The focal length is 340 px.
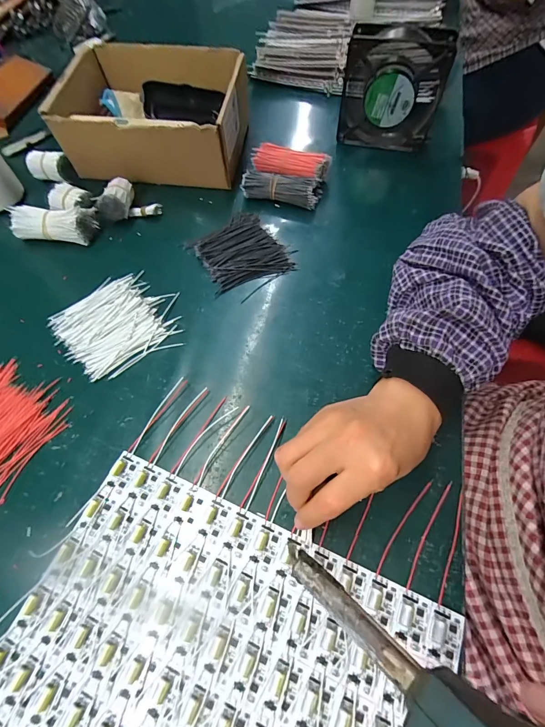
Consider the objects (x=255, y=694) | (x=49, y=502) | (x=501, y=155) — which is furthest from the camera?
(x=501, y=155)

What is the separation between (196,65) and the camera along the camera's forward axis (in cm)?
48.6

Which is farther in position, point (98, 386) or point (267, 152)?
point (267, 152)

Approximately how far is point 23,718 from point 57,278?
0.385 meters

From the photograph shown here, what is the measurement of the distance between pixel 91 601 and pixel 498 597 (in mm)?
319

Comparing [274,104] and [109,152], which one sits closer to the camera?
[109,152]

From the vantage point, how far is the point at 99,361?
345 mm

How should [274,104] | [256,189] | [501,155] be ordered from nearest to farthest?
[256,189] < [274,104] < [501,155]

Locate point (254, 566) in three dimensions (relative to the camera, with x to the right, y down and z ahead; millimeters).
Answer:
(-13, 154, 259)

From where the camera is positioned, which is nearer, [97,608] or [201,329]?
[97,608]

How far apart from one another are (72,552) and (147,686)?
106 millimetres

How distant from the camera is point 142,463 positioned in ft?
0.980

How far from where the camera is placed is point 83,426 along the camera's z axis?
1.040 ft

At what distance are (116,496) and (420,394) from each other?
0.259m

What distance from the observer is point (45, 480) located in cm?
29.5

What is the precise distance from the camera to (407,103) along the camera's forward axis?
43.7 centimetres

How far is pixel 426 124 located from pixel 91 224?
447 mm

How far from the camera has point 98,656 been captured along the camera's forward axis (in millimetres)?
237

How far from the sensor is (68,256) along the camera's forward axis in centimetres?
41.5

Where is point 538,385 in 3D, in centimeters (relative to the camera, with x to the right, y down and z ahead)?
(30.8, 2.5, 39.6)

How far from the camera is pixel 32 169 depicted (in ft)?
1.535

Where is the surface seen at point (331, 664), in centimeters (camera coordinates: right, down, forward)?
(4.0, 20.2, 23.0)

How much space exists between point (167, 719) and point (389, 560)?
7.06 inches
